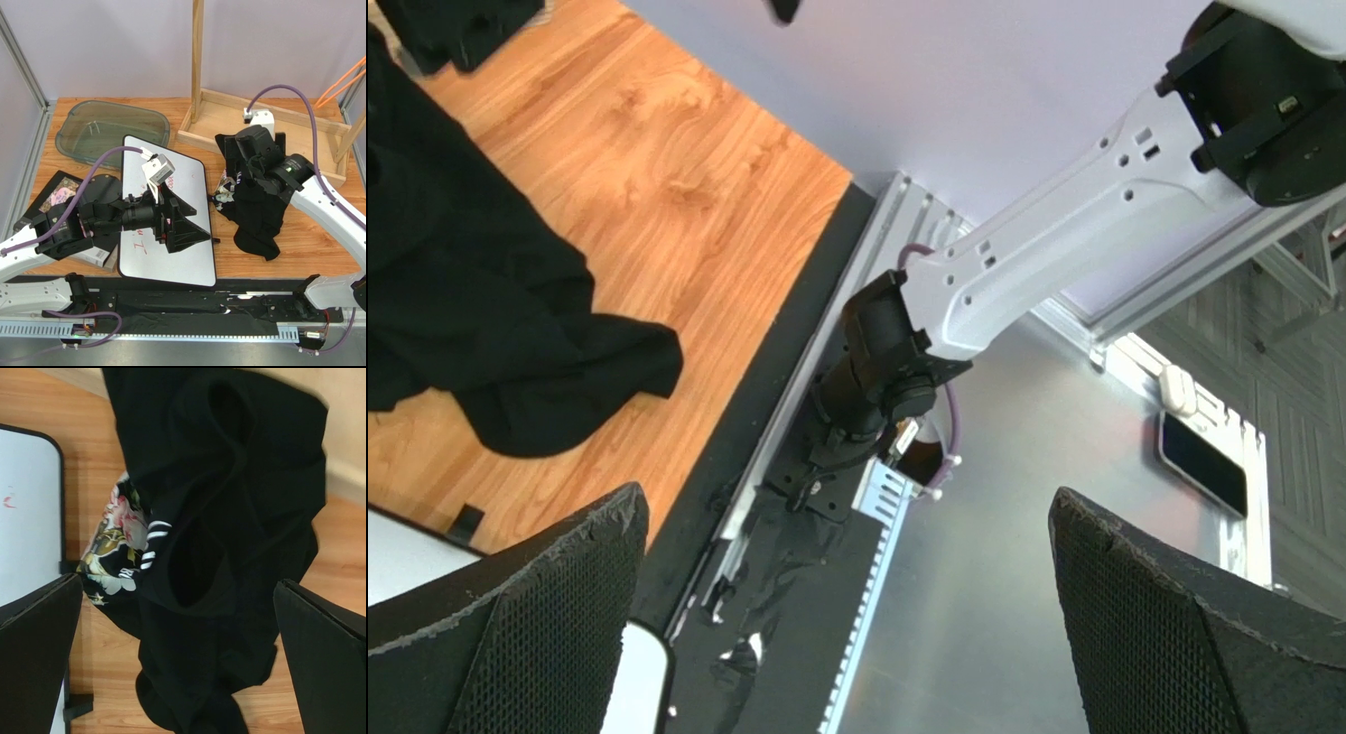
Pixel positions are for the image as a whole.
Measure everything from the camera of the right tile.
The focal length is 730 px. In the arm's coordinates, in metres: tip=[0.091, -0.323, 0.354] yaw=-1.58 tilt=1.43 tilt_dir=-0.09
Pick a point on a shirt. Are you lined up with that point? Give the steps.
Shirt: pixel (376, 252)
Where the gripper would land, going straight down: (556, 714)
Offset right in the image ≈ -0.150 m
Offset up in the image ≈ 0.204 m
Image right, in the arm's axes = (cos(yaw), sin(yaw)) = (cos(-1.58), sin(-1.58)) = (-0.009, -1.000)
Image up, in the arm's axes = (-sin(yaw), cos(yaw)) = (1.000, -0.009)
Move = offset right × image right + offset up × image up = -0.150 × (-0.009, -1.000) + 0.204 × (1.000, -0.009) = (0.205, 0.148) m
New position = tip + move = (0.091, -0.323) + (0.205, 0.148) = (0.296, -0.175) m
Distance to move = √(0.205² + 0.148²) = 0.253 m
Lined up (within 0.02 m)? 0.253 ≥ 0.02, so no
